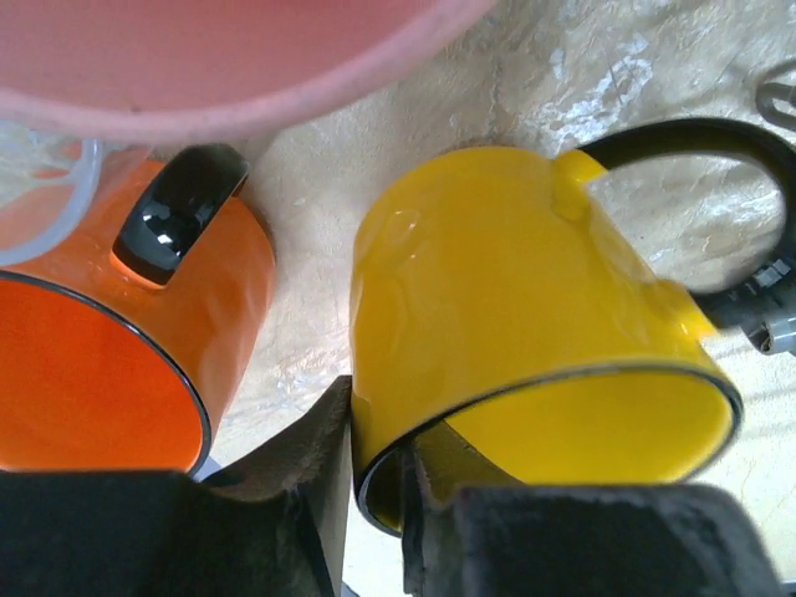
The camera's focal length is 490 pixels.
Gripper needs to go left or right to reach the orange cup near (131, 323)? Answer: left
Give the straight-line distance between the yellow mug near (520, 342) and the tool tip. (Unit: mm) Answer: approximately 69mm
